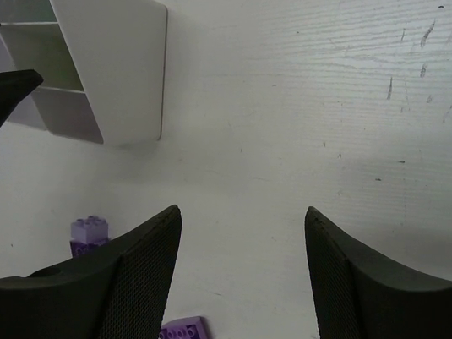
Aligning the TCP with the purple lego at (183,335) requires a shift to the left.
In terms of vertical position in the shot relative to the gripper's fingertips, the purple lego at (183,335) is further down.
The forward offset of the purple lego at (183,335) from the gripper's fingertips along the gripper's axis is 1.2 centimetres.
